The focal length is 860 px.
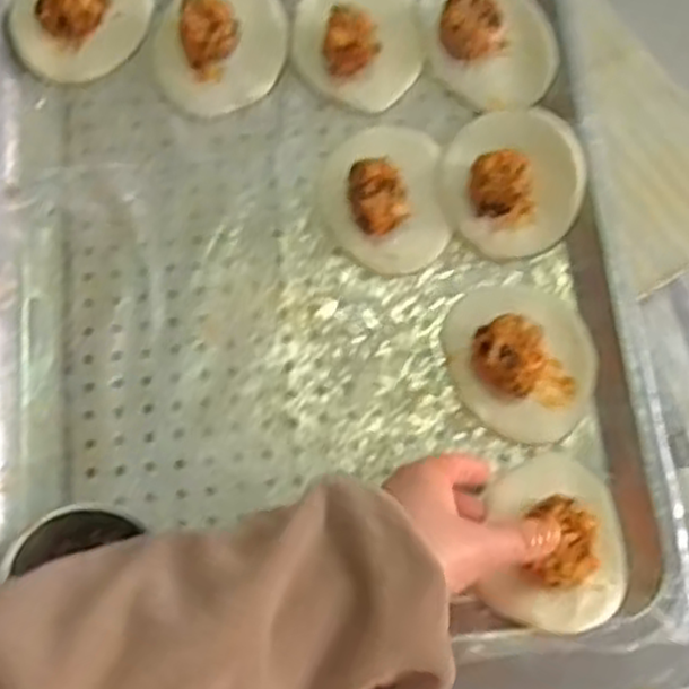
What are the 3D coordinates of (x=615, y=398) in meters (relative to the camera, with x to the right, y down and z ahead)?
(0.156, 0.031, 0.492)

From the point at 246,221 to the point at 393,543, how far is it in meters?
0.265

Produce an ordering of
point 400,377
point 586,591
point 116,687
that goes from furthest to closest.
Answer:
point 400,377, point 586,591, point 116,687

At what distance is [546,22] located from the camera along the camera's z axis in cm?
54.8

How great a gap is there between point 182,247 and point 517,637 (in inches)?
11.77

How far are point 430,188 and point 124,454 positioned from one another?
0.244 m

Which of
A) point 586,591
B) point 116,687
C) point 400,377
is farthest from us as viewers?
point 400,377

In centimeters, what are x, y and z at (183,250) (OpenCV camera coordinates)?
(-9.9, -5.8, 53.5)

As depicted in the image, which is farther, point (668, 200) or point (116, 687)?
point (668, 200)

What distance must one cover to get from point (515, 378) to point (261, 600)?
225 mm

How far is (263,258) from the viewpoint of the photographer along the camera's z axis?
533 mm

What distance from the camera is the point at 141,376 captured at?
1.688 feet

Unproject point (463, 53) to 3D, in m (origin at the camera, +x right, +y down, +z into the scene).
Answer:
(0.076, -0.186, 0.549)

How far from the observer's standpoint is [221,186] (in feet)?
1.797

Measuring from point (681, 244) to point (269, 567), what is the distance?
1.131 feet

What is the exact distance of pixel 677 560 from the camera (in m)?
0.457

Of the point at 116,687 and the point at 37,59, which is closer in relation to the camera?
the point at 116,687

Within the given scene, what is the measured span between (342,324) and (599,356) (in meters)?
0.153

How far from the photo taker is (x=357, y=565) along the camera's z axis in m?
0.333

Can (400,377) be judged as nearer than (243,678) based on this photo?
No

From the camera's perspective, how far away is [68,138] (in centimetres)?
55.6

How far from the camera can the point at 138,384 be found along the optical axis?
51.3 centimetres

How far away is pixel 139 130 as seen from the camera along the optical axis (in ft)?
1.839
